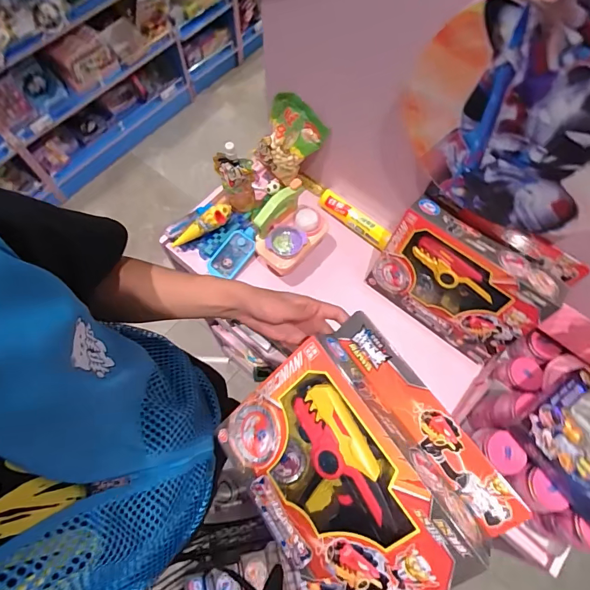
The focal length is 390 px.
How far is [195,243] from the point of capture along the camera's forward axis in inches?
31.48

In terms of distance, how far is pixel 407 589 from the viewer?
14.94 inches

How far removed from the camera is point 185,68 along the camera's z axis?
6.764ft

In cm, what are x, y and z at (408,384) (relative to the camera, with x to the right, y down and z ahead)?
(13.0, 10.2, 44.7)

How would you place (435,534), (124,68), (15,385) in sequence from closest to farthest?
(15,385) < (435,534) < (124,68)

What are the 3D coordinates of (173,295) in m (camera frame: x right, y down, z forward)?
(-0.161, 0.001, 0.515)

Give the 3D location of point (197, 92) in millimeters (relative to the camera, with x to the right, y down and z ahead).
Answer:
(-564, -1167, 2245)

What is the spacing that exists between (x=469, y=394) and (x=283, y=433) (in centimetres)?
41.3

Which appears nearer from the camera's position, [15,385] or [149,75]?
[15,385]

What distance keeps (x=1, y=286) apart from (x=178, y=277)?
263 millimetres

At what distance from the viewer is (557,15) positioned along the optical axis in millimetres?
346

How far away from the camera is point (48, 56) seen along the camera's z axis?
5.194 feet

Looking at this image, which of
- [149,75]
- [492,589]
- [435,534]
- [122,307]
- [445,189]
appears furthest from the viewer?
[149,75]

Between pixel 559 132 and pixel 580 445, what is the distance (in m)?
0.40

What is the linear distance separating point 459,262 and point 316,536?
458 millimetres

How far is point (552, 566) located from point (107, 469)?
0.68 m

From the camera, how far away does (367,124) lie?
0.81 meters

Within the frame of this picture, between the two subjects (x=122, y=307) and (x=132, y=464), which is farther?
(x=122, y=307)

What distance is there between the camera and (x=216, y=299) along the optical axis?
512 millimetres

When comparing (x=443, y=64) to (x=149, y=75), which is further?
(x=149, y=75)

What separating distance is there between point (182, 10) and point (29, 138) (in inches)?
37.43

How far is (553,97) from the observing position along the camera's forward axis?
397 mm

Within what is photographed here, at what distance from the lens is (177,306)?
1.702ft
